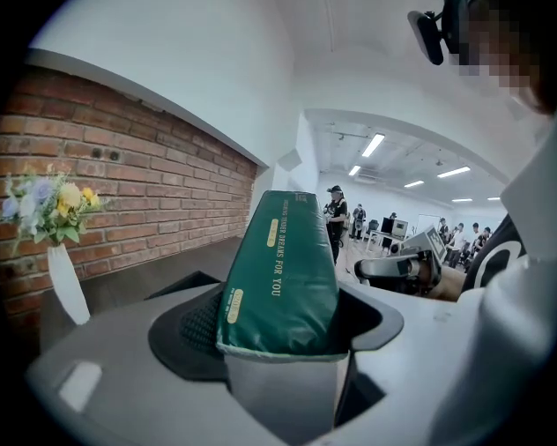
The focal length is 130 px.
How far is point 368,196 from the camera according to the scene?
14.973ft

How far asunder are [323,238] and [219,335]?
0.352ft

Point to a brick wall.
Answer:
(154, 183)

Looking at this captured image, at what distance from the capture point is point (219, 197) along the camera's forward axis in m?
0.84

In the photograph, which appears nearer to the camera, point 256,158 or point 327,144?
point 256,158

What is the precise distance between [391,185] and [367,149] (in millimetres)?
2950

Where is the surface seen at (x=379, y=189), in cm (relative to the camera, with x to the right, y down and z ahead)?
(400.4, -134.7, 445.1)

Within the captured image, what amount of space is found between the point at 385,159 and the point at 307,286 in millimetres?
4913

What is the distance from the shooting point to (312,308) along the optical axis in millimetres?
77

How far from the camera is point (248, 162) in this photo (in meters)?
1.05

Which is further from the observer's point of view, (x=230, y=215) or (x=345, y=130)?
(x=345, y=130)

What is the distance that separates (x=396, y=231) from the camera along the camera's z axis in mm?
2890

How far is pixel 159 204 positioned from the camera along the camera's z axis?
18.88 inches

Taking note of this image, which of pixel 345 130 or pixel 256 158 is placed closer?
pixel 256 158

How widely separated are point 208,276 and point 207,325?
0.36 metres

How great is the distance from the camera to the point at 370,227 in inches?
181.14

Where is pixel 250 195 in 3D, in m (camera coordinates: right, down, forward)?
(-0.254, -0.255, 1.189)

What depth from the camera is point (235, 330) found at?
0.215 ft
